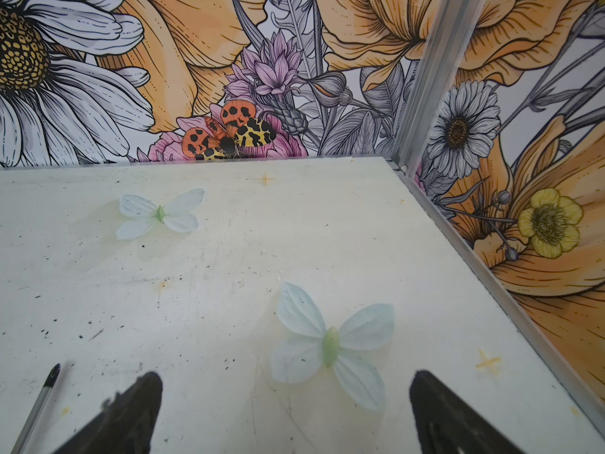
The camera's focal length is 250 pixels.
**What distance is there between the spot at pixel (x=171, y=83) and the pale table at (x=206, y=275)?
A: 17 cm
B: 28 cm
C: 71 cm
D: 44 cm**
B

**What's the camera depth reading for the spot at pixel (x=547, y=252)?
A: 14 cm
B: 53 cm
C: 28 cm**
C

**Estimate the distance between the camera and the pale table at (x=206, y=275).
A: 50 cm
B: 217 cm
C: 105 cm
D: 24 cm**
D

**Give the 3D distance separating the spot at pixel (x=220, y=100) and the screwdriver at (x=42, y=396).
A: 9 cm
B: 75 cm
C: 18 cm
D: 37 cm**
D

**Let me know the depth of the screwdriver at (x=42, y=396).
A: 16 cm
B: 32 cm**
A

